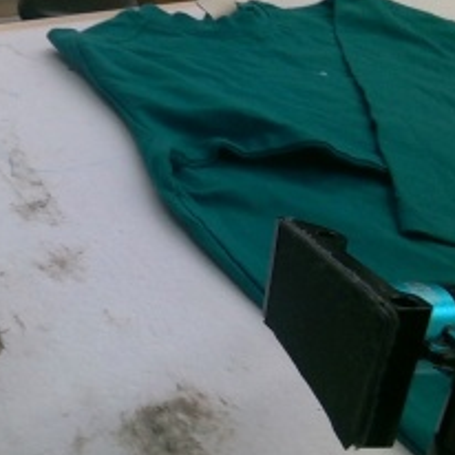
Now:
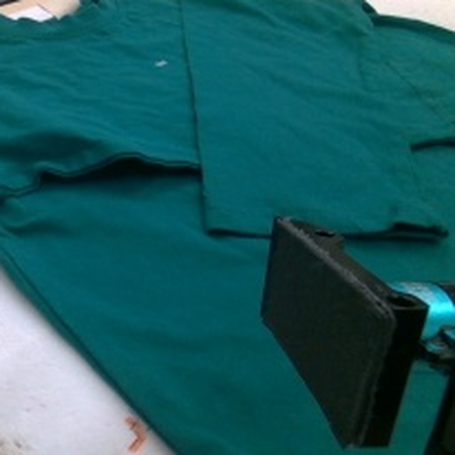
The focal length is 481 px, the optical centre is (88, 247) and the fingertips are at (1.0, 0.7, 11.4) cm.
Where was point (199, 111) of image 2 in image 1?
[378, 120]
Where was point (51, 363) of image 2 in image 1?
[248, 328]
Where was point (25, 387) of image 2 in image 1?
[223, 347]
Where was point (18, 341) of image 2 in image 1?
[209, 302]
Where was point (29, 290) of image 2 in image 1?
[221, 253]
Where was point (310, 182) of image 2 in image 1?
out of view
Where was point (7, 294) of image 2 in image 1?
[191, 256]
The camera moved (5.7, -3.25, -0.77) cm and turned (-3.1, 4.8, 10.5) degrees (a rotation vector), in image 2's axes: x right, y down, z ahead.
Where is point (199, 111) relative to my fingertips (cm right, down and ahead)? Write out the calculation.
In image 1: (378, 120)
Lens distortion: small
Corrected for the turn = (378, 120) rotated by (3.1, -4.8, -10.5) degrees = (301, 52)
Parallax in x = 301 - 199 = 102 px
Pixels from centre = 301 - 88 = 213 px
Depth = (focal length × move right - pixels from centre × move ahead) / parallax = (481 × 5.7 - 213 × (-0.77)) / 102 = (2741.7 - (-164.01)) / 102 = 2905.71 / 102 = 28.5 cm
Right of the camera = (x - centre x) × depth / focal length = (199 - 88) × 28.5 / 481 = 6.6 cm
Down from the camera = (y - centre y) × depth / focal length = (111 - 247) × 28.5 / 481 = -8.1 cm
Offset = (right, down, depth) - fingertips = (6.6, -8.1, 28.5) - (1.0, 0.7, 11.4) = (5.6, -8.8, 17.1) cm
Between the fingers? no
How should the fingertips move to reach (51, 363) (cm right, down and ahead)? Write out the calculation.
In image 1: (248, 328)
Lens distortion: small
Corrected for the turn = (248, 328) rotated by (3.1, -4.8, -10.5) degrees = (213, 274)
Parallax in x = 213 - 51 = 162 px
Pixels from centre = 213 - 88 = 125 px
Depth = (focal length × move right - pixels from centre × move ahead) / parallax = (481 × 5.7 - 125 × (-0.77)) / 162 = (2741.7 - (-96.25)) / 162 = 2837.95 / 162 = 17.5 cm
Right of the camera = (x - centre x) × depth / focal length = (51 - 88) × 17.5 / 481 = -1.3 cm
Down from the camera = (y - centre y) × depth / focal length = (363 - 247) × 17.5 / 481 = 4.2 cm
Offset = (right, down, depth) - fingertips = (-1.3, 4.2, 17.5) - (1.0, 0.7, 11.4) = (-2.3, 3.5, 6.1) cm
Between the fingers? no
